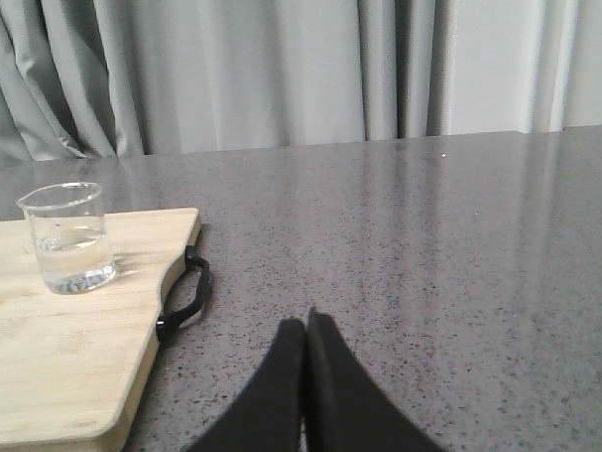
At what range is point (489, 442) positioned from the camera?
0.210 metres

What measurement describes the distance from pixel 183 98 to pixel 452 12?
0.419 meters

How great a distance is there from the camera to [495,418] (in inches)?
8.74

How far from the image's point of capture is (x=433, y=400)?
23.4cm

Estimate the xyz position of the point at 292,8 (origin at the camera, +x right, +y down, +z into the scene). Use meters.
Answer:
(-0.013, -0.314, 0.702)

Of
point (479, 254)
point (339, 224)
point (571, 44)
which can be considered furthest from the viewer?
point (571, 44)

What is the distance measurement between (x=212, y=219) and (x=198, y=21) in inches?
13.89

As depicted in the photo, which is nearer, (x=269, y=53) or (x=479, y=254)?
(x=479, y=254)

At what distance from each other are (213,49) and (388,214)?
15.57 inches

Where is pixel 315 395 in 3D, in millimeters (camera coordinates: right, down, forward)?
(3, 30, 86)

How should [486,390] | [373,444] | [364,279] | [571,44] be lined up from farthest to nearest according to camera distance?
[571,44]
[364,279]
[486,390]
[373,444]

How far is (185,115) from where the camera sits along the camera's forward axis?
29.94 inches

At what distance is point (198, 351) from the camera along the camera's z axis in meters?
0.282

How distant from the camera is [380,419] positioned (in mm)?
73

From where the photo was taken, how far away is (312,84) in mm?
740

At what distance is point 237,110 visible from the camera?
2.420 ft

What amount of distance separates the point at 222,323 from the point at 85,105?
53.2 centimetres

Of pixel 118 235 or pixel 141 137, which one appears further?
pixel 141 137

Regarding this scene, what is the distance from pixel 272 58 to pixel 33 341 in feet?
1.840

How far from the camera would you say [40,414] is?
0.708 ft

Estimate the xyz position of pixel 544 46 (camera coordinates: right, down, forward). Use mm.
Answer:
(357, -263, 708)

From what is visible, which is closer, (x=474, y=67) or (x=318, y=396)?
(x=318, y=396)

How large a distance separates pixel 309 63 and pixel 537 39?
331 millimetres
